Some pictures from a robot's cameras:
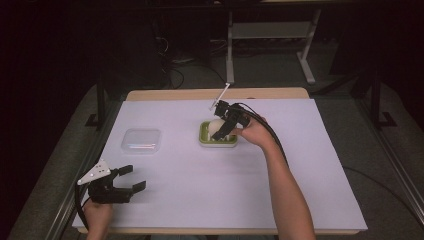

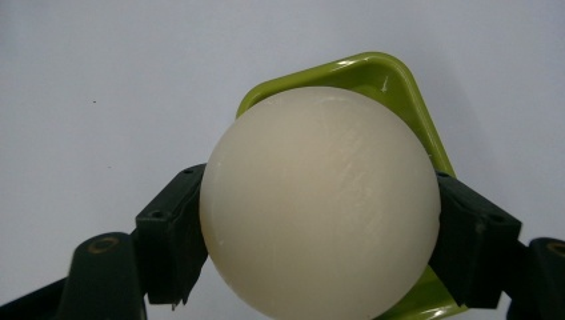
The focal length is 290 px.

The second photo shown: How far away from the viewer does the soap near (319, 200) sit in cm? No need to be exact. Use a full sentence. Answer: Measured from the camera, the soap near (319, 200) is 7 centimetres away.
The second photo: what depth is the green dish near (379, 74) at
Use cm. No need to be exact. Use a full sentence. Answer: Relative to the camera, the green dish near (379, 74) sits at a depth of 15 centimetres.
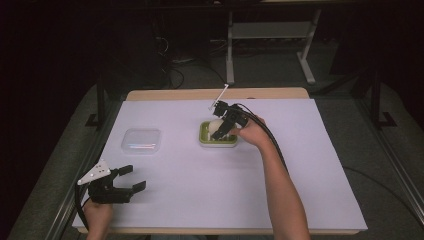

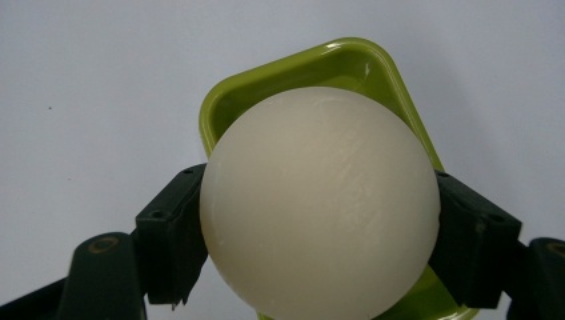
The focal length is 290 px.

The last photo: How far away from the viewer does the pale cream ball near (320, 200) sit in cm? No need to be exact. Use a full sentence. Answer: The pale cream ball near (320, 200) has a depth from the camera of 7 centimetres.
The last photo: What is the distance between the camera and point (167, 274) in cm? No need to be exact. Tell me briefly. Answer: Point (167, 274) appears at a camera distance of 7 centimetres.
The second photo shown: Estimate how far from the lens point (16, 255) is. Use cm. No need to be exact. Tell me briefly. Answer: The range from the camera to point (16, 255) is 17 centimetres.
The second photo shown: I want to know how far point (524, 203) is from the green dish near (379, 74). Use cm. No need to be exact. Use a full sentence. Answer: The distance from point (524, 203) to the green dish near (379, 74) is 11 centimetres.
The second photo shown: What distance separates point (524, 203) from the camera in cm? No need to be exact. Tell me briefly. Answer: The distance from the camera to point (524, 203) is 16 centimetres.
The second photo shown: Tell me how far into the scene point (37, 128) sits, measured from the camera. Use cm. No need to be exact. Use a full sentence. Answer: As far as I can tell, point (37, 128) is 19 centimetres from the camera.
